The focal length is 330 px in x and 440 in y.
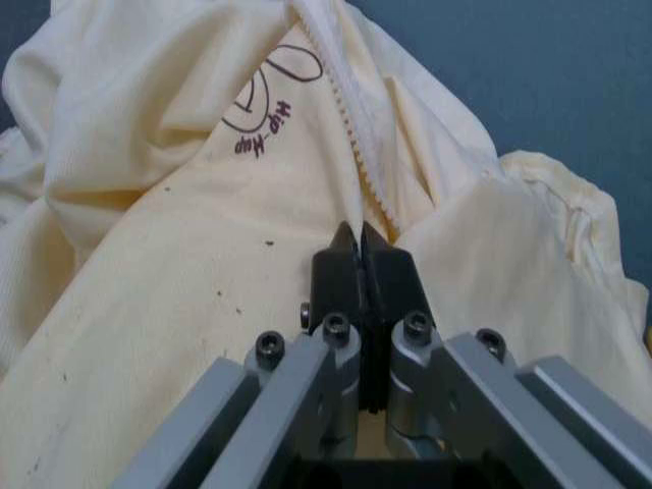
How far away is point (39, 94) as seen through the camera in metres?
0.155

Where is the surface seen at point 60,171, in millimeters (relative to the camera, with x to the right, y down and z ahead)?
(-107, -23, 133)

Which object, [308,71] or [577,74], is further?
[577,74]

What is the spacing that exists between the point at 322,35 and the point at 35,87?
13.7 centimetres

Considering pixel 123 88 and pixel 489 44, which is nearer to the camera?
pixel 123 88

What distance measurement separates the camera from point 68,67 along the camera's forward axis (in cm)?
15.4

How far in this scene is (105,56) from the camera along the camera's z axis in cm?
15.4

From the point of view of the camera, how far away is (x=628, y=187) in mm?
322

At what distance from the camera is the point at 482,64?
1.239 ft

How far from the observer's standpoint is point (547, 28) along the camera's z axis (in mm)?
328

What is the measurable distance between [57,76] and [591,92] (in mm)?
426

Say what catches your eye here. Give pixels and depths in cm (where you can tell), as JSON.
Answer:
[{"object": "white zipper", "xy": [341, 112], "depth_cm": 14.8}, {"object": "garment", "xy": [153, 256]}]

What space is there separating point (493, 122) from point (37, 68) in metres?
0.410

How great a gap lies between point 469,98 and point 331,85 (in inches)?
12.08

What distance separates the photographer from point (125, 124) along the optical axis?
14.4cm

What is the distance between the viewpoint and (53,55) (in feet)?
0.511

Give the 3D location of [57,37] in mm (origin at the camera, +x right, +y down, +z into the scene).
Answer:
(-129, -77, 159)
